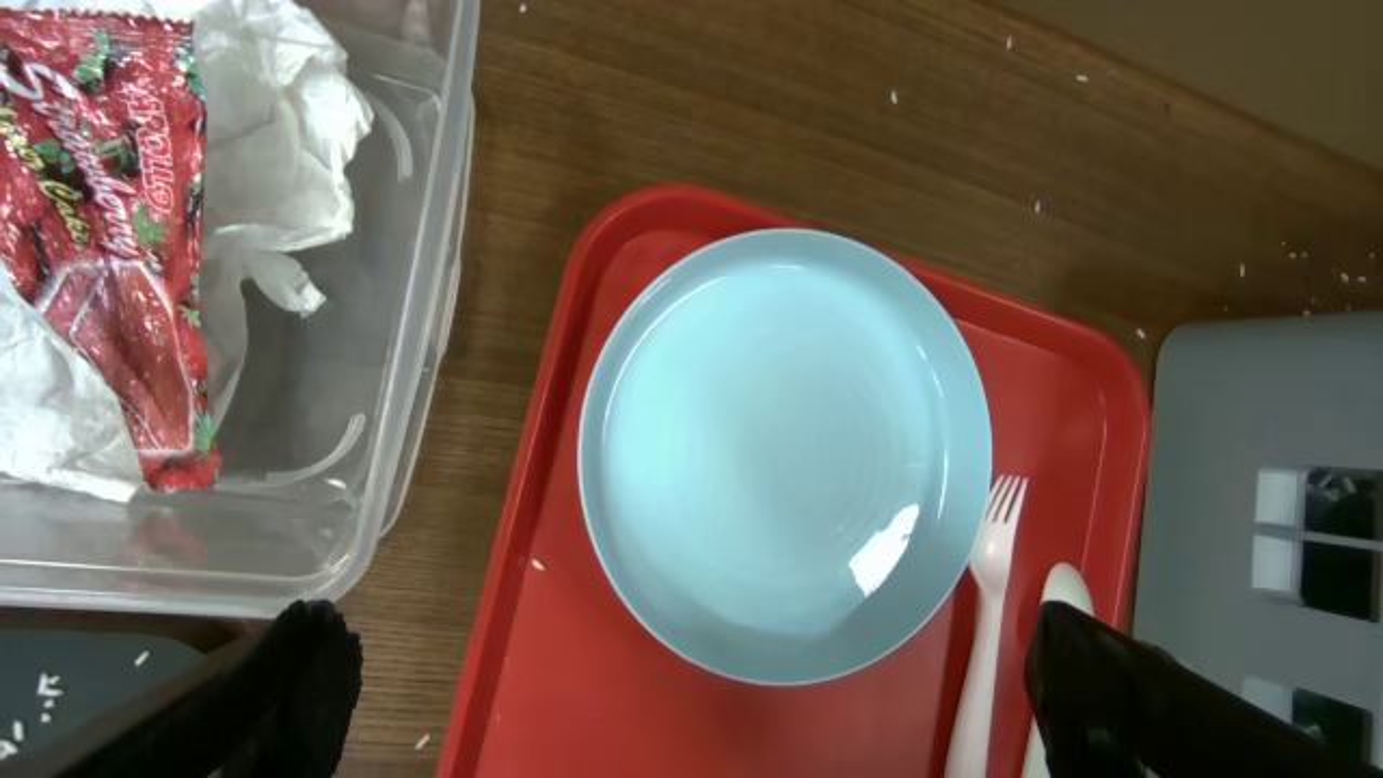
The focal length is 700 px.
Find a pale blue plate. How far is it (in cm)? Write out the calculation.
Pixel: (785, 457)
Edge pixels: (785, 230), (785, 683)
Size in pixels = 683 − 230 = 453 px
True size ≈ 18.6 cm
Distance from the camera = focal length × true size / size in pixels = 700 × 18.6 / 453 = 28.7 cm
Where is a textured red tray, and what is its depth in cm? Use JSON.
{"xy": [584, 703], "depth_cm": 27.7}
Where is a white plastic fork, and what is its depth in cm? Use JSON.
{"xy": [990, 558], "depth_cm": 32.7}
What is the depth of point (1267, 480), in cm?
31.7
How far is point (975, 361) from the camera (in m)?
0.337
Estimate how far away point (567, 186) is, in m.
0.287
